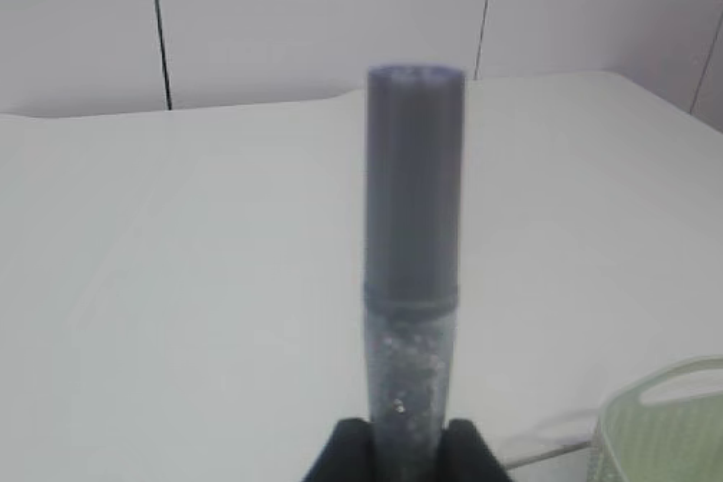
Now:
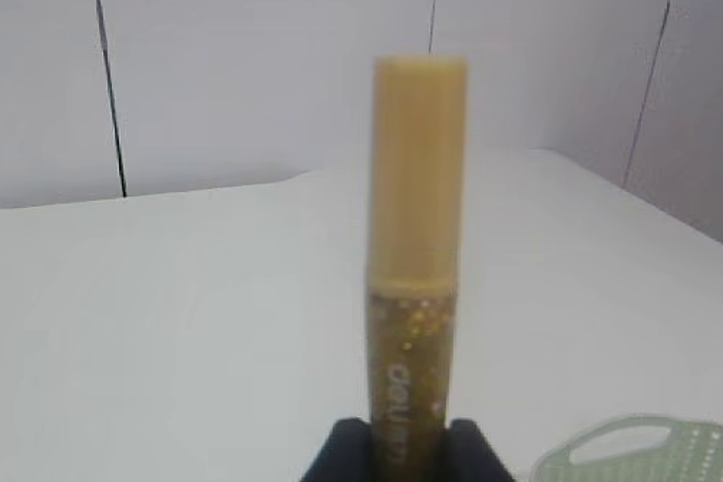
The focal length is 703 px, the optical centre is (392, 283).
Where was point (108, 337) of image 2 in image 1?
[154, 255]
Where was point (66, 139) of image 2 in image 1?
[109, 49]
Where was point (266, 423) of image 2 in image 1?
[314, 349]
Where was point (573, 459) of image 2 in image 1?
[642, 400]
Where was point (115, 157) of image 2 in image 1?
[159, 68]
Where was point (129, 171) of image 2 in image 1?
[173, 85]
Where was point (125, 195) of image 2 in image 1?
[170, 108]
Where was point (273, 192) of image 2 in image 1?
[320, 111]
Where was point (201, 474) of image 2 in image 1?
[249, 396]
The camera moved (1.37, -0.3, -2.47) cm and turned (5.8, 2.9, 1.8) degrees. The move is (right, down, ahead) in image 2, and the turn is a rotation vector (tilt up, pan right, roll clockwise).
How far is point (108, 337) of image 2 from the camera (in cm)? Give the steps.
Same point in image 1: (154, 255)
Lens distortion: small
Without the rotation = (154, 255) rotated by (-5.8, -2.9, -1.8) degrees = (114, 335)
Shift in x = 114 - 108 = 6 px, too small to triangulate
Depth by eye ≈ 59.0 cm
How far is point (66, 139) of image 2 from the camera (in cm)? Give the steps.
Same point in image 1: (109, 49)
Lens distortion: small
Without the rotation = (109, 49) rotated by (-5.8, -2.9, -1.8) degrees = (69, 131)
Shift in y = 131 - 139 = -8 px, too small to triangulate
Depth by eye ≈ 78.8 cm
